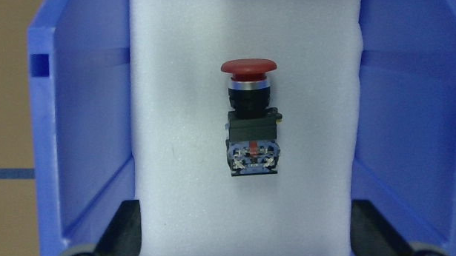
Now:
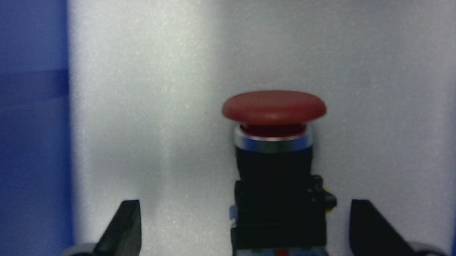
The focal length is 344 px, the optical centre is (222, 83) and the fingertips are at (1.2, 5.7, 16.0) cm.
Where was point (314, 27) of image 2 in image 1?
[273, 22]
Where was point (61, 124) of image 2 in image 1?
[126, 79]
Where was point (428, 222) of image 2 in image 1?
[340, 135]
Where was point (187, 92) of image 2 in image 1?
[200, 61]
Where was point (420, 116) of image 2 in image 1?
[334, 73]
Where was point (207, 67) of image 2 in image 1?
[211, 46]
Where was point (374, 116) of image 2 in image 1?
[308, 73]
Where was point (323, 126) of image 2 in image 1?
[279, 79]
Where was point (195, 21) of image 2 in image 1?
[204, 19]
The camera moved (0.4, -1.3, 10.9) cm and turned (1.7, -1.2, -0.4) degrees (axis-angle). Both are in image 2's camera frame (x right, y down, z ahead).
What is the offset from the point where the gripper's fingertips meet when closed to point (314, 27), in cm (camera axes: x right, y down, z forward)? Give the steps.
In image 1: (273, 22)
Lens distortion: small
Without the rotation = (273, 22) rotated by (-1.7, 1.2, 0.4) degrees = (281, 33)
Parallax in x = 281 - 314 = -33 px
Pixels from centre = 281 - 222 = 59 px
Depth = (focal length * move right - pixels from centre * move ahead) / parallax = (344 * 0.4 - 59 * 10.9) / (-33) = (137.6 - 643.1) / (-33) = -505.5 / (-33) = 15.3 cm
Right of the camera = (x - centre x) * depth / focal length = (314 - 222) * 15.3 / 344 = 4.1 cm
Down from the camera = (y - centre y) * depth / focal length = (27 - 83) * 15.3 / 344 = -2.5 cm
From the fingertips = (right, down, depth) - fingertips = (4.1, -2.5, 15.3) - (1.2, 5.7, 16.0) = (2.9, -8.2, -0.7) cm
Between the fingers? no
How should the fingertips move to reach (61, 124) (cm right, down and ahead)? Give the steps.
In image 1: (126, 79)
Lens distortion: small
Without the rotation = (126, 79) rotated by (-1.7, 1.2, 0.4) degrees = (134, 89)
Parallax in x = 134 - 61 = 73 px
Pixels from centre = 134 - 222 = -88 px
Depth = (focal length * move right - pixels from centre * move ahead) / parallax = (344 * 0.4 - (-88) * 10.9) / 73 = (137.6 - (-959.2)) / 73 = 1096.8 / 73 = 15.0 cm
Right of the camera = (x - centre x) * depth / focal length = (61 - 222) * 15.0 / 344 = -7.0 cm
Down from the camera = (y - centre y) * depth / focal length = (124 - 83) * 15.0 / 344 = 1.8 cm
From the fingertips = (right, down, depth) - fingertips = (-7.0, 1.8, 15.0) - (1.2, 5.7, 16.0) = (-8.2, -3.9, -1.0) cm
Between the fingers? no
